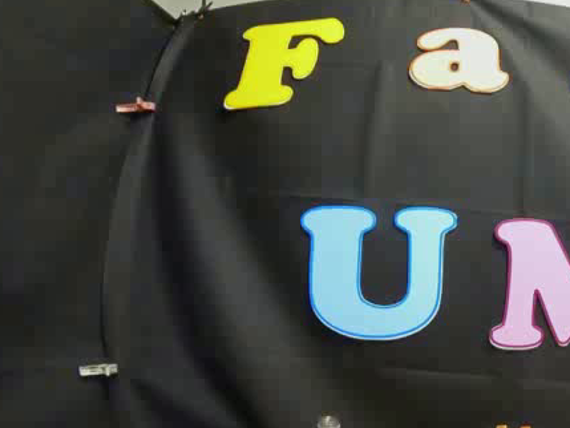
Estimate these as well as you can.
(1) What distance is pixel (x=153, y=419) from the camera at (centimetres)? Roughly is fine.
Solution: Approx. 94 cm.
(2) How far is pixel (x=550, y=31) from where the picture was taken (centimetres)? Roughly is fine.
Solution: Approx. 85 cm.
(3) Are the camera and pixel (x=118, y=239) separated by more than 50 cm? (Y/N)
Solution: Y.
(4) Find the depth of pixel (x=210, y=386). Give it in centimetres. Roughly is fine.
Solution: Approx. 93 cm.
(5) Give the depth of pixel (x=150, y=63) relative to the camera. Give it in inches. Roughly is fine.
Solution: Approx. 47 in.
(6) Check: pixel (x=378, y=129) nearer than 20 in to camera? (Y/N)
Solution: N.
